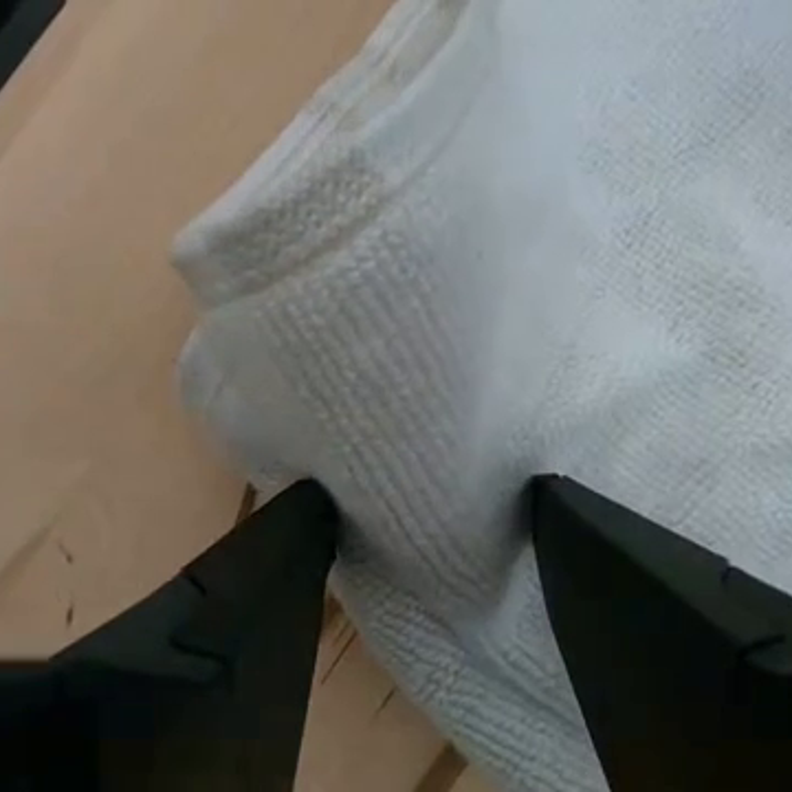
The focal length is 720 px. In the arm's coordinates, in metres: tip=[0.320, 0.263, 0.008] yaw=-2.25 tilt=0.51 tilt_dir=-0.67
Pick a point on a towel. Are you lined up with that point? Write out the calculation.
Towel: pixel (636, 245)
Spot straight below the gripper: (432, 519)
Offset right in the picture ≈ 0.036 m
Offset up in the picture ≈ 0.046 m
Picture right, in the arm's axes = (cos(yaw), sin(yaw)) = (cos(-2.25), sin(-2.25)) = (-0.628, -0.778)
Picture up, in the arm's axes = (-sin(yaw), cos(yaw)) = (0.778, -0.628)
Move = offset right × picture right + offset up × picture up = 0.036 × (-0.628, -0.778) + 0.046 × (0.778, -0.628) = (0.013, -0.057) m
Target = tip + move = (0.320, 0.263) + (0.013, -0.057) = (0.333, 0.206) m
Distance to move = √(0.013² + (-0.057)²) = 0.058 m
Lined up (within 0.02 m)? 0.058 ≥ 0.02, so no
